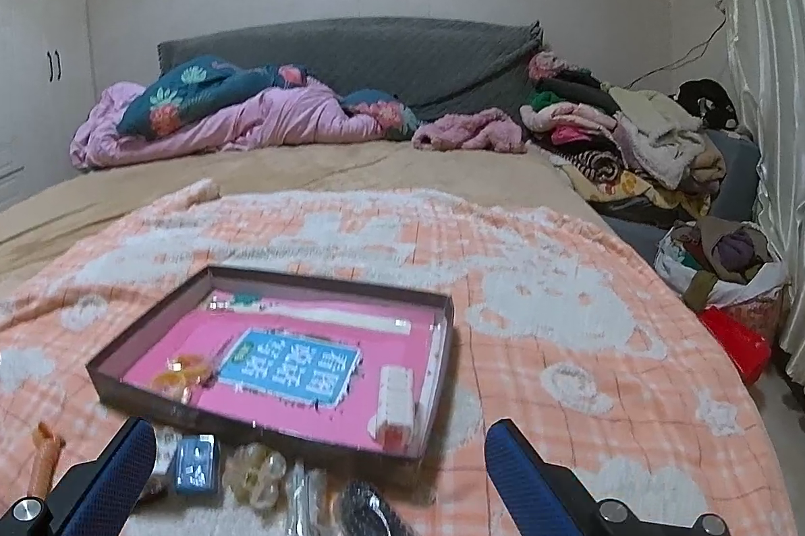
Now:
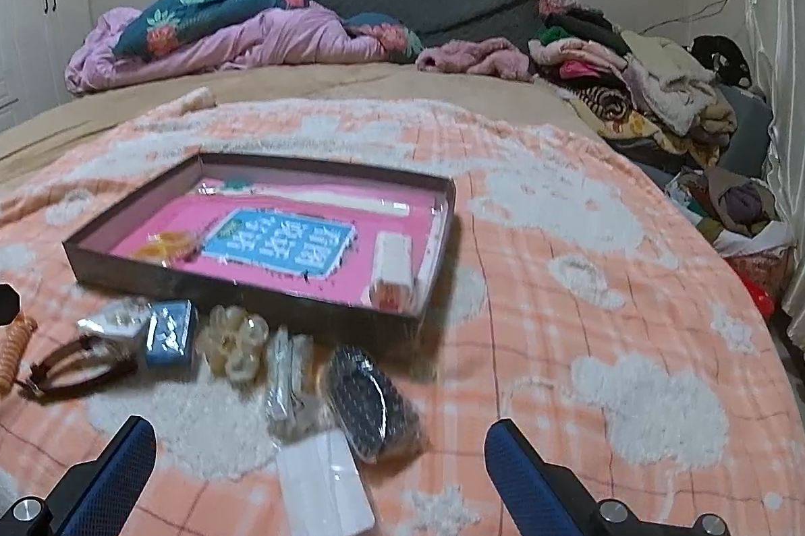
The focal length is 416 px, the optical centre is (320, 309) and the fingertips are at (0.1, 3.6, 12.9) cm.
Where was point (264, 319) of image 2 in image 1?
[282, 455]
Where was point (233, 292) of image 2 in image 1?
[252, 430]
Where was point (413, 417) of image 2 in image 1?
out of view
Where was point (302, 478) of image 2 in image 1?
out of view
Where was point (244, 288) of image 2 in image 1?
[263, 429]
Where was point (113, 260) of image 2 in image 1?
[135, 389]
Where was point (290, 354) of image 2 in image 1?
[306, 488]
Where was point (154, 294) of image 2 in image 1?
[178, 423]
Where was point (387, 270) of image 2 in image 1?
[391, 410]
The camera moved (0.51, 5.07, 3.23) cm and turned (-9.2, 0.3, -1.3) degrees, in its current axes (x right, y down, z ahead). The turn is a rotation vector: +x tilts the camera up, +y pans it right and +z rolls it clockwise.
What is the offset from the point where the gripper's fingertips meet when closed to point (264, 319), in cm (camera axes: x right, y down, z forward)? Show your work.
Same point in image 1: (282, 455)
Lens distortion: too large to triangulate
Depth ≈ 26.9 cm
Right of the camera = (x - centre x) · depth / focal length = (264 - 320) · 26.9 / 416 = -3.6 cm
Down from the camera = (y - centre y) · depth / focal length = (319 - 309) · 26.9 / 416 = 0.6 cm
Offset = (right, down, depth) - fingertips = (-3.6, 0.6, 26.9) - (0.1, 3.6, 12.9) = (-3.7, -3.0, 14.0) cm
Between the fingers? no
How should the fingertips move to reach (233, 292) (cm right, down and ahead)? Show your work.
Same point in image 1: (252, 430)
Lens distortion: too large to triangulate
Depth ≈ 26.3 cm
Right of the camera = (x - centre x) · depth / focal length = (233 - 320) · 26.3 / 416 = -5.5 cm
Down from the camera = (y - centre y) · depth / focal length = (292 - 309) · 26.3 / 416 = -1.1 cm
Offset = (right, down, depth) - fingertips = (-5.5, -1.1, 26.3) - (0.1, 3.6, 12.9) = (-5.6, -4.7, 13.4) cm
Between the fingers? no
